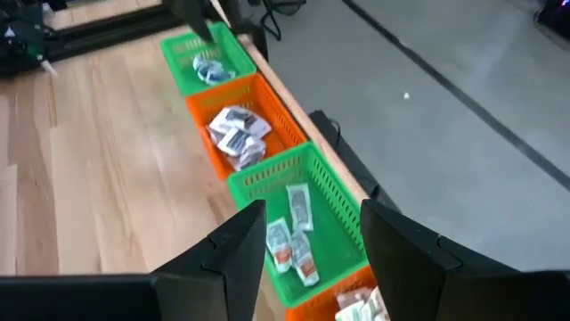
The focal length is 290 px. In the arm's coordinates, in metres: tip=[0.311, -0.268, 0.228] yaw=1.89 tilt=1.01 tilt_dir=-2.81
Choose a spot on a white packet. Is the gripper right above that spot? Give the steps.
White packet: at (297, 191)
Spot straight below the gripper: (307, 304)
Error right in the image: about -0.007 m
Error up in the image: about 0.140 m
Image right, in the arm's axes = (cos(yaw), sin(yaw)) = (cos(1.89), sin(1.89)) = (-0.314, 0.949)
Image up, in the arm's axes = (-sin(yaw), cos(yaw)) = (-0.949, -0.314)
Move = error right * image right + error up * image up = -0.007 * (-0.314, 0.949) + 0.140 * (-0.949, -0.314) = (-0.131, -0.051) m
New position = tip + move = (0.311, -0.268) + (-0.131, -0.051) = (0.180, -0.319) m
Distance to move = sqrt((-0.131)^2 + (-0.051)^2) = 0.141 m
Lined up (within 0.02 m)? 0.141 >= 0.02, so no
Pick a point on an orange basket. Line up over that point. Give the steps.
Orange basket: at (248, 93)
Spot straight below the gripper: (307, 304)
Error right in the image: about -0.081 m
Error up in the image: about 0.294 m
Image right, in the arm's axes = (cos(yaw), sin(yaw)) = (cos(1.89), sin(1.89)) = (-0.314, 0.949)
Image up, in the arm's axes = (-sin(yaw), cos(yaw)) = (-0.949, -0.314)
Move = error right * image right + error up * image up = -0.081 * (-0.314, 0.949) + 0.294 * (-0.949, -0.314) = (-0.254, -0.169) m
New position = tip + move = (0.311, -0.268) + (-0.254, -0.169) = (0.057, -0.437) m
Distance to move = sqrt((-0.254)^2 + (-0.169)^2) = 0.305 m
Lined up already (within 0.02 m)? 0.305 >= 0.02, so no
